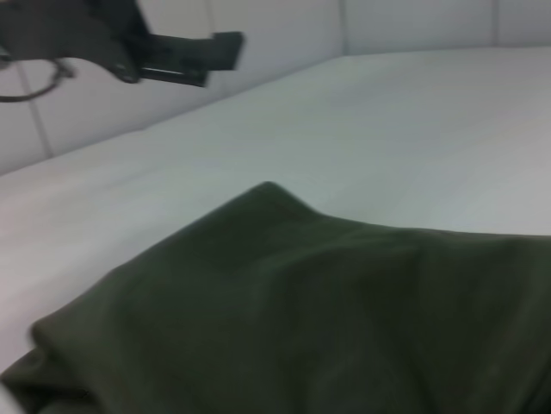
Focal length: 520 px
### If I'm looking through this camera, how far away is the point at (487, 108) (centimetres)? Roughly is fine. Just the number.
68

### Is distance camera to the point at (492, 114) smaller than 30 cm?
no

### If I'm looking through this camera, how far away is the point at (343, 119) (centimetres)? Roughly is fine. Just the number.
76

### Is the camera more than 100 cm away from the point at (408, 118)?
no

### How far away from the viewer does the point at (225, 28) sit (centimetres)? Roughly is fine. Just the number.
107

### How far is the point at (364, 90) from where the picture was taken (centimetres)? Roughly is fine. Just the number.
91

